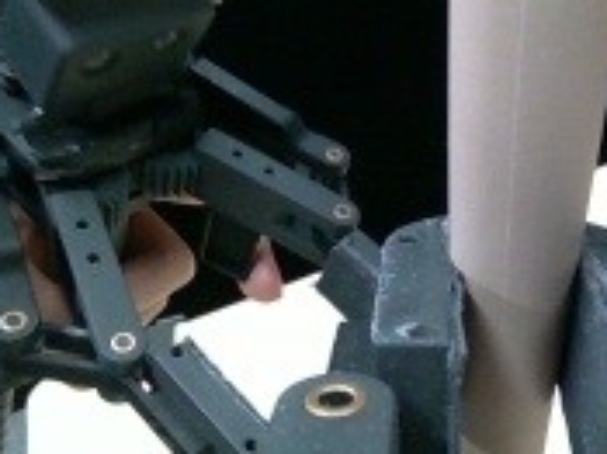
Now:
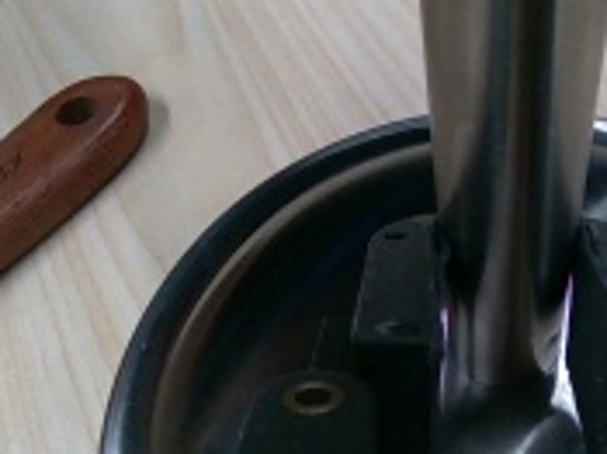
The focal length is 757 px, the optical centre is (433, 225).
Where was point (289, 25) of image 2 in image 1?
out of view
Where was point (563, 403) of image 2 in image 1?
out of view
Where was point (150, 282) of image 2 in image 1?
out of view
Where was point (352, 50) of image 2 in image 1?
out of view
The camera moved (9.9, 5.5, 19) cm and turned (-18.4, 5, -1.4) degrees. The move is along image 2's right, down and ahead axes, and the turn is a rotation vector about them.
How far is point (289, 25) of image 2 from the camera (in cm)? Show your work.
In image 1: out of view, so can't triangulate
Depth ≈ 21.5 cm
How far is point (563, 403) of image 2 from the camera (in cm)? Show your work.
In image 1: out of view, so can't triangulate
Depth ≈ 11.7 cm
